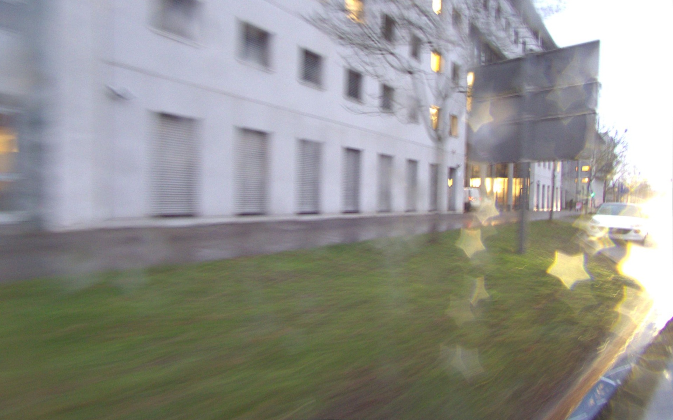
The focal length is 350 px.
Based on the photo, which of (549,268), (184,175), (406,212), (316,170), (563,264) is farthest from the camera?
(406,212)

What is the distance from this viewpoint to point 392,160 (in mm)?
18633

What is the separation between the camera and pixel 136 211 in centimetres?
949

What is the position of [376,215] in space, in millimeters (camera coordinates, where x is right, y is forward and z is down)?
(2252, 17525, 432)

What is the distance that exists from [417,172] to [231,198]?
40.9 feet

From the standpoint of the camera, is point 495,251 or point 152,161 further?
point 152,161

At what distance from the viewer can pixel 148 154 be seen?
964cm

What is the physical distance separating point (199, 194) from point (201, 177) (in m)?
0.52

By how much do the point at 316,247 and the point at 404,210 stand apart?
13.2 meters

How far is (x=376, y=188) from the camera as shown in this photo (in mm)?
17464

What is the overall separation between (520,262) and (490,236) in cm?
384

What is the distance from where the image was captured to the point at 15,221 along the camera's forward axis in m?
7.92

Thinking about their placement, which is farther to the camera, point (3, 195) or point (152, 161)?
point (152, 161)

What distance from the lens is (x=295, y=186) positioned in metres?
13.6

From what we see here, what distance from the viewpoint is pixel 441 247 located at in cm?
765

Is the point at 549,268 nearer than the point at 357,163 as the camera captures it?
Yes

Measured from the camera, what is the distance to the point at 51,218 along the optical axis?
8118 mm

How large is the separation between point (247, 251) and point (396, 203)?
527 inches

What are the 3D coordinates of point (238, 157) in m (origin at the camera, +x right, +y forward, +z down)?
(-3.20, 11.92, -1.61)

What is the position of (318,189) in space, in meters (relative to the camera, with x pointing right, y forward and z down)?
(-0.58, 14.74, -0.68)

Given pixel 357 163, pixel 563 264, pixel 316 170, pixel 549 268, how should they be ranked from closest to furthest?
pixel 549 268 → pixel 563 264 → pixel 316 170 → pixel 357 163

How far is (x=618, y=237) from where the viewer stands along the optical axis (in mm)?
12509

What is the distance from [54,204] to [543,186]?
47.0 meters
